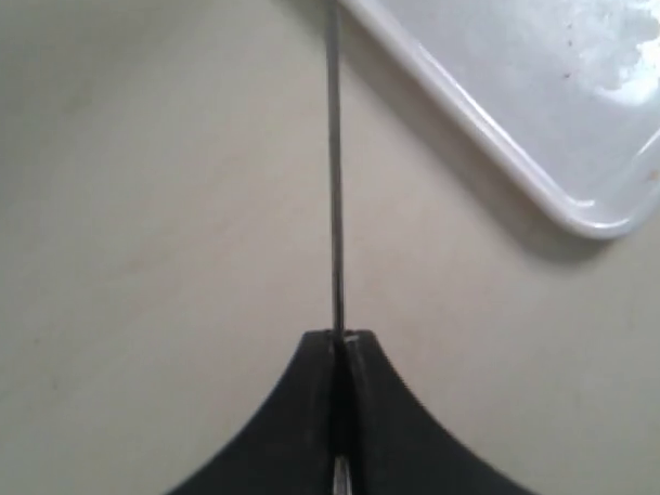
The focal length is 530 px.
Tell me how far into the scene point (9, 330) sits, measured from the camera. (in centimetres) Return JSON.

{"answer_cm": 18.3}

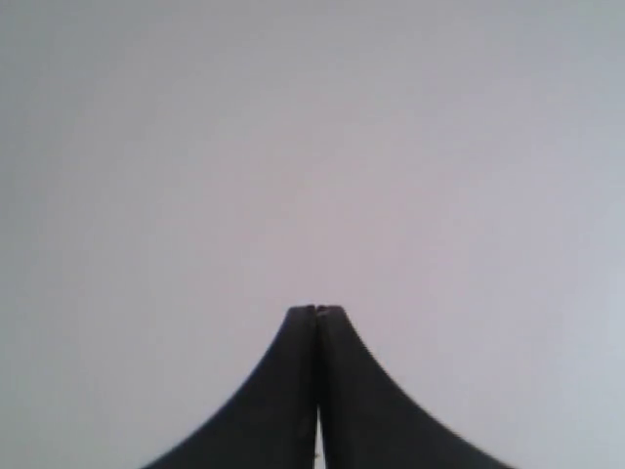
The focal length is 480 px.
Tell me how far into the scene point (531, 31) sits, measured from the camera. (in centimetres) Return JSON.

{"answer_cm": 49.1}

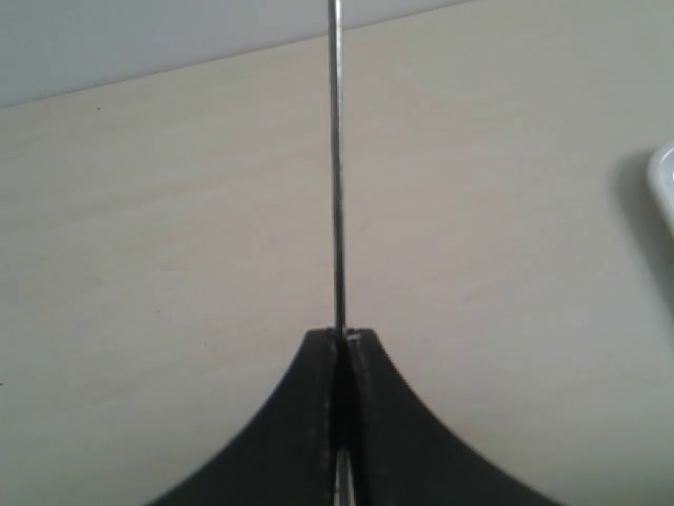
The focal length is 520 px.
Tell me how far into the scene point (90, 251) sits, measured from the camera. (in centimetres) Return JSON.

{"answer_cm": 30.4}

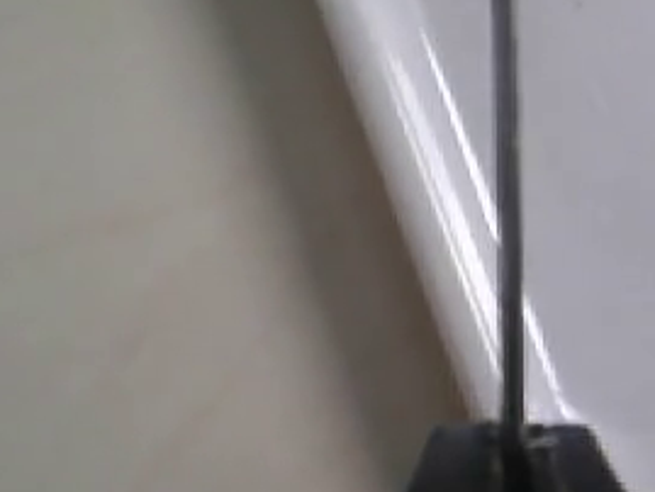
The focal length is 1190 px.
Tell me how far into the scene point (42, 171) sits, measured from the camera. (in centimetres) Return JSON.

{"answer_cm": 18.2}

